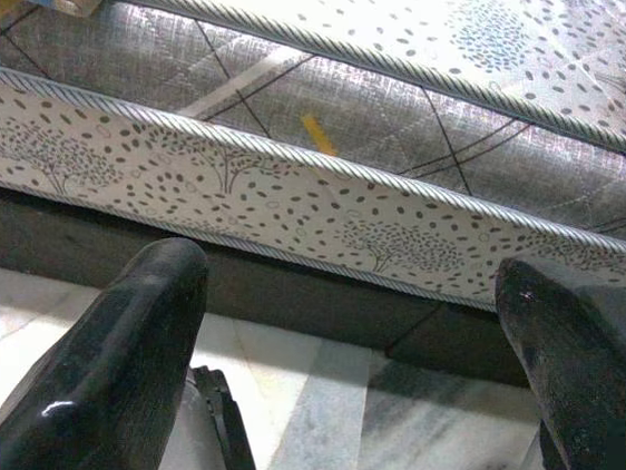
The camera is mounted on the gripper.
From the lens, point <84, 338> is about 6 cm away.
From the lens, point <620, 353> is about 6 cm away.
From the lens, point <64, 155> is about 35 cm away.
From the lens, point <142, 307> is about 7 cm away.
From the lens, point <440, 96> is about 28 cm away.
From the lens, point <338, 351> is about 62 cm away.
